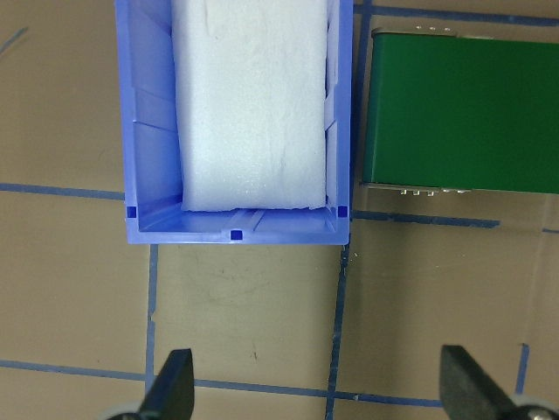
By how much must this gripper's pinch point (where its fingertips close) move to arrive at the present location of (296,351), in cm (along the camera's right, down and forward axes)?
(0.5, 12.3, 35.7)

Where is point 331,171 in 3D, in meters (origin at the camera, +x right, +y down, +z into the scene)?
(0.048, -0.038, 0.405)

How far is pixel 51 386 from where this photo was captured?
1.754 feet

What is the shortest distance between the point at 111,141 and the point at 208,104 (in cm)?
13.5

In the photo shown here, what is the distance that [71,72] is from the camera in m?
0.480

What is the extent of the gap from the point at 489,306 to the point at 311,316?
0.223 meters

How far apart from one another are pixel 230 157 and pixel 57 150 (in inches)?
8.65

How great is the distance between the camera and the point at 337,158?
1.197 ft

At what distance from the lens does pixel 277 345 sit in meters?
0.517

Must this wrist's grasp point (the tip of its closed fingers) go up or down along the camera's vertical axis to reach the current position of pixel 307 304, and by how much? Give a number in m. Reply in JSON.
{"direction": "down", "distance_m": 0.061}

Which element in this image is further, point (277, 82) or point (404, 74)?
point (277, 82)

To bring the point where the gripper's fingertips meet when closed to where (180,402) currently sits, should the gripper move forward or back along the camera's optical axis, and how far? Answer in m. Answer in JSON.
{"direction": "back", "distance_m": 0.032}

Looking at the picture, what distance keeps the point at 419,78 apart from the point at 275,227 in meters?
0.207

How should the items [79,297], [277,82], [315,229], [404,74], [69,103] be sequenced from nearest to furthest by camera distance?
[315,229]
[404,74]
[277,82]
[69,103]
[79,297]

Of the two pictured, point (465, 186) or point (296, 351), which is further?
point (296, 351)

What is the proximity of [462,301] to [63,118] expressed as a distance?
0.539m

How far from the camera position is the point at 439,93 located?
1.331 ft

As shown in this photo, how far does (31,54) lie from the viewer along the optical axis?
479 mm

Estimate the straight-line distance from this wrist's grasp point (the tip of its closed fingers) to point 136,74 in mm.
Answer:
309

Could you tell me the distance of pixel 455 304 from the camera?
0.505m

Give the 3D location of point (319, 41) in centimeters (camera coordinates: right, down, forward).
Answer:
(3.9, -18.4, 44.4)

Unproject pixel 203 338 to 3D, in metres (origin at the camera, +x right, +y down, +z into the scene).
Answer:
(-0.102, 0.165, 0.519)

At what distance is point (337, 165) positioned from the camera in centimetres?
36.5

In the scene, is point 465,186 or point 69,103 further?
point 69,103

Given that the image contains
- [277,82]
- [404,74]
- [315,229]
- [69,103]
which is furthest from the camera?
[69,103]

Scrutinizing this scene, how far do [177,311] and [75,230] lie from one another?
0.163m

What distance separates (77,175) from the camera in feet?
1.627
